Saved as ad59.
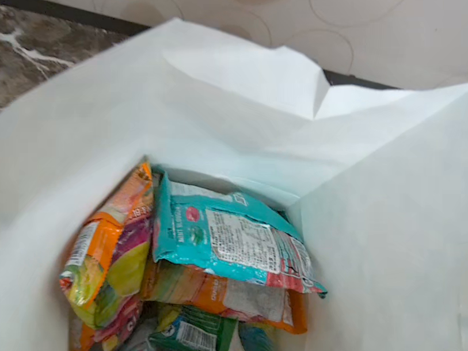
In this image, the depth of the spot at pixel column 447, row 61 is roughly 53.7 centimeters.
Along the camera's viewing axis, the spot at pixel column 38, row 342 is 21.1 centimeters out.
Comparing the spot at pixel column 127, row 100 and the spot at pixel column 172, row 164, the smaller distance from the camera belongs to the spot at pixel column 127, row 100.
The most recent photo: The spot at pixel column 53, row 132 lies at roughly 15.3 centimeters from the camera.
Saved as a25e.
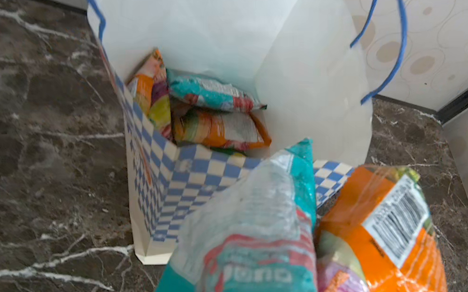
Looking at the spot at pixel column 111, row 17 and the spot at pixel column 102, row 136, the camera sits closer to the spot at pixel column 111, row 17.
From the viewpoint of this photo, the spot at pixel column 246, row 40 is 46.8 centimeters away.
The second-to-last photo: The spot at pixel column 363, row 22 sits 49.1 centimeters from the camera.
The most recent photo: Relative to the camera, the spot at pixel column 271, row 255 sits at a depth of 7.2 centimeters.
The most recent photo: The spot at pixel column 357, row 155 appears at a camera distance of 28.5 centimeters.
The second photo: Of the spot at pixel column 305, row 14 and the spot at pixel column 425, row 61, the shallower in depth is the spot at pixel column 305, row 14.
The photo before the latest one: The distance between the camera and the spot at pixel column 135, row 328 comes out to 30.9 centimeters.
